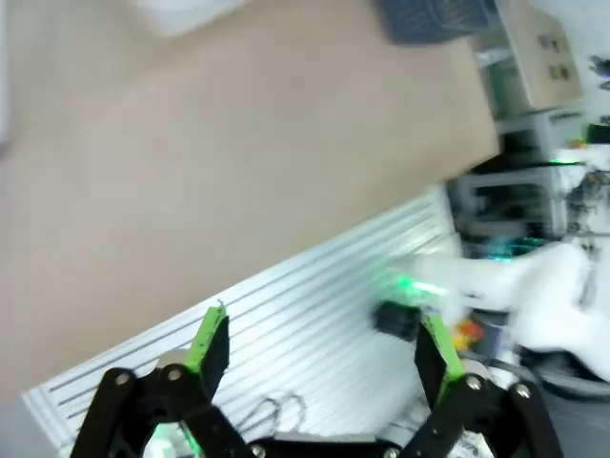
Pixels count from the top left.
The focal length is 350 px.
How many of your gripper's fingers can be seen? Two fingers
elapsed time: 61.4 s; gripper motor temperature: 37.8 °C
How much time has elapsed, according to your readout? 61.4 s
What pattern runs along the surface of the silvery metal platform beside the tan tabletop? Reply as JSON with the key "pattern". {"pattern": "parallel grooves"}
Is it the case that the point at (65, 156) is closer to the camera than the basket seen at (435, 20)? Yes
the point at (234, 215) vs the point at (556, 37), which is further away point at (556, 37)
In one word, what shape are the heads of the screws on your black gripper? Round
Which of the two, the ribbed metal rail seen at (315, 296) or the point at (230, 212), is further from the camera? ribbed metal rail seen at (315, 296)
